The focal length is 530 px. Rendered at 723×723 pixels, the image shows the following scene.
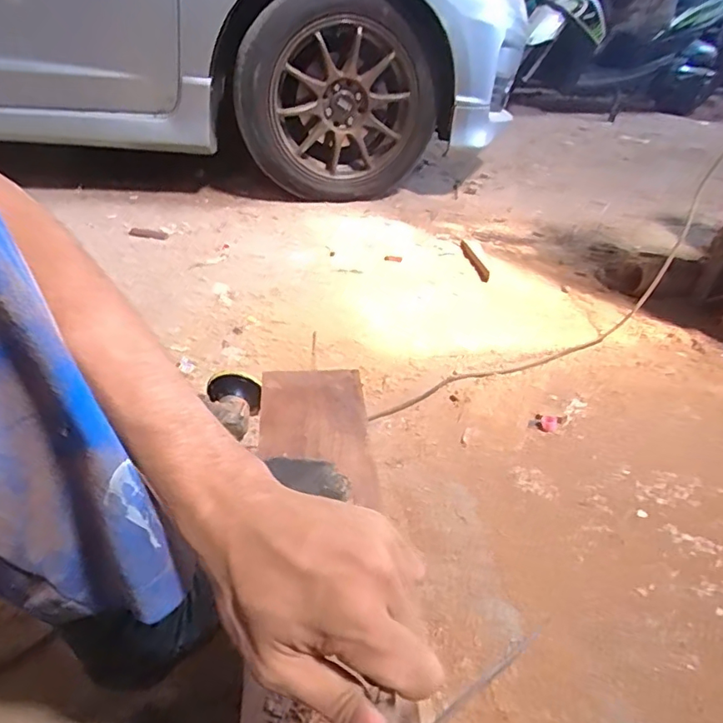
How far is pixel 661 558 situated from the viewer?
2.259ft

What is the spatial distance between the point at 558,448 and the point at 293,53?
1494 mm

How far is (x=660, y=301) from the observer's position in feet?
4.399

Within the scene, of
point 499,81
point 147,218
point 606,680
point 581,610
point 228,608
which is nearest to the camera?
point 228,608

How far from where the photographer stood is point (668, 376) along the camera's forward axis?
102.7 cm

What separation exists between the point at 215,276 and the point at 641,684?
1.171 m

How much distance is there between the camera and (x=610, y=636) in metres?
0.600

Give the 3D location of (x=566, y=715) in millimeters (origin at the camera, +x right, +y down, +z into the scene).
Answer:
(204, 352, 529)

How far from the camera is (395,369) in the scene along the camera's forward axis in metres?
1.008

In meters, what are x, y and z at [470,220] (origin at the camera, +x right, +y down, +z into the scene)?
(0.382, -0.497, 1.877)

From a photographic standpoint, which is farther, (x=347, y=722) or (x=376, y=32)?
(x=376, y=32)

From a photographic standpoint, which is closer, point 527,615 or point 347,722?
point 347,722

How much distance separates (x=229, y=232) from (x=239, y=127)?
45.9cm

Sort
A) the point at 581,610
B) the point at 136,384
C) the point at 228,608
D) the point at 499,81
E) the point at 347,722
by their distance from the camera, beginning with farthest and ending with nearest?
1. the point at 499,81
2. the point at 581,610
3. the point at 136,384
4. the point at 228,608
5. the point at 347,722

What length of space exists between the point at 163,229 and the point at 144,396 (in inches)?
57.64

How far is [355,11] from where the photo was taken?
1649 mm

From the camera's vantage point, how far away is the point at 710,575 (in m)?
0.671

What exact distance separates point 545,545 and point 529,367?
436 mm

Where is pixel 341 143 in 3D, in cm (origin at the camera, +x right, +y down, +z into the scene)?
(-7.3, -78.3, 191.9)

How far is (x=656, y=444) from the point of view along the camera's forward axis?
2.837 feet

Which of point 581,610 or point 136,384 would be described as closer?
point 136,384

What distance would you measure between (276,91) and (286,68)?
0.073 metres

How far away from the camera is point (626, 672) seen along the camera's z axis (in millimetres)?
568
